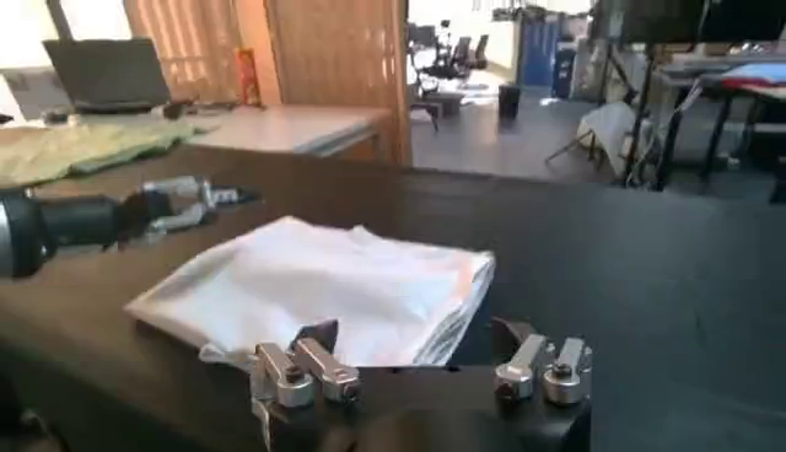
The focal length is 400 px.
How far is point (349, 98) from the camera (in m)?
1.644
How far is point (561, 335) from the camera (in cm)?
33.9
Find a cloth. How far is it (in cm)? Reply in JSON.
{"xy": [299, 275], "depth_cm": 38.5}
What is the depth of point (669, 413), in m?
0.267
